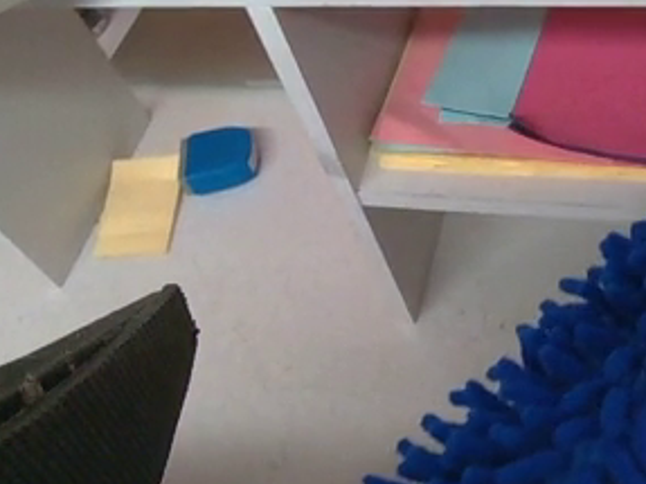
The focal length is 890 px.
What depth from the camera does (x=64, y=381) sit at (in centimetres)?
11.2

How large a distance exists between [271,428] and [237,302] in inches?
3.59

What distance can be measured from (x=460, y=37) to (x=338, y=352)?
0.637 feet

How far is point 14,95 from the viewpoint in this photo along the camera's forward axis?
570 millimetres

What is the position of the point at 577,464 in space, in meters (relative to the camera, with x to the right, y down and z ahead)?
(0.071, 0.062, 0.242)

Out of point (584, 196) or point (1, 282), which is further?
point (1, 282)

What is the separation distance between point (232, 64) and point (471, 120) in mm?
322

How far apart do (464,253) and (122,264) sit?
229 millimetres

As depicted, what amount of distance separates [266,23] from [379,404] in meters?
0.235

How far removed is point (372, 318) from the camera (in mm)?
529

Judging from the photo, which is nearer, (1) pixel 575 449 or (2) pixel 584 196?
(1) pixel 575 449

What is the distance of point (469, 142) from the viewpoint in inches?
16.01

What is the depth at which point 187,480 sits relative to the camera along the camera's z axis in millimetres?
508

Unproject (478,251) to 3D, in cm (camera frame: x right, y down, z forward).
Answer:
(9.4, 0.5, 53.2)

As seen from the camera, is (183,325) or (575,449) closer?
(183,325)

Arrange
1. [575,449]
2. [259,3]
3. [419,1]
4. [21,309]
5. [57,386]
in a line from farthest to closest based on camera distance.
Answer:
[21,309]
[259,3]
[419,1]
[575,449]
[57,386]

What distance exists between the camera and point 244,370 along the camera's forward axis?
53.7cm

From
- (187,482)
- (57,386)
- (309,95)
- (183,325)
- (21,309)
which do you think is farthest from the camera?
(21,309)

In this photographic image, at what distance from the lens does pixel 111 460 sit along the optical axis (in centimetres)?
12.5

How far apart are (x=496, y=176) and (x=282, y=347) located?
0.192m

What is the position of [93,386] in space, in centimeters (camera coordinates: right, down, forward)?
(-2.8, 1.8, 11.8)

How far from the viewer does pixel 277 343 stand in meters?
0.540

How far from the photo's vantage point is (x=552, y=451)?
0.824 feet
